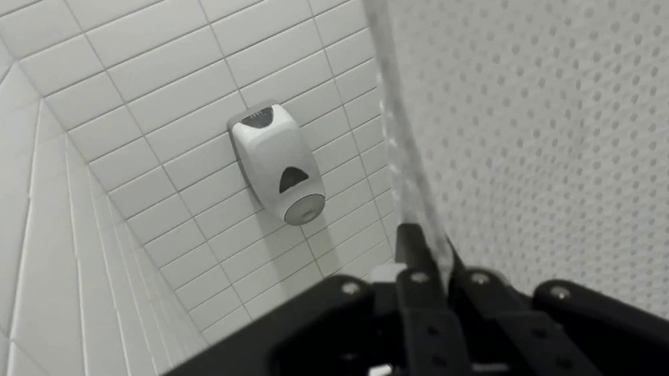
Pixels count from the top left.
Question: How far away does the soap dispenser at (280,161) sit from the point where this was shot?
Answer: 1125 millimeters

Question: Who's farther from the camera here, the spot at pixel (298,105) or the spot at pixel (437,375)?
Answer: The spot at pixel (298,105)

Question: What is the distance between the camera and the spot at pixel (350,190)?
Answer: 1394 millimeters

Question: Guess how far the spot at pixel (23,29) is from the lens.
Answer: 927 millimeters

